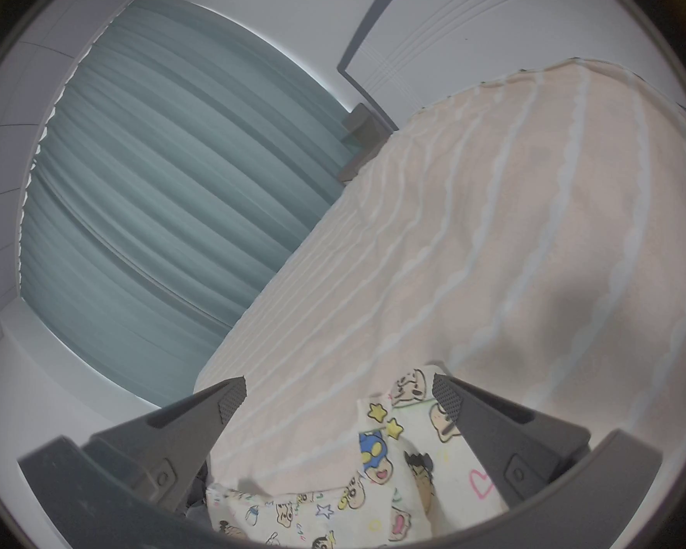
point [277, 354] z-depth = 480 millimetres
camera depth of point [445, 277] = 245 millimetres
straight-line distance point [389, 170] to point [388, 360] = 404 millimetres
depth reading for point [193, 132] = 852 millimetres
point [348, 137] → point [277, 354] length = 1237 millimetres
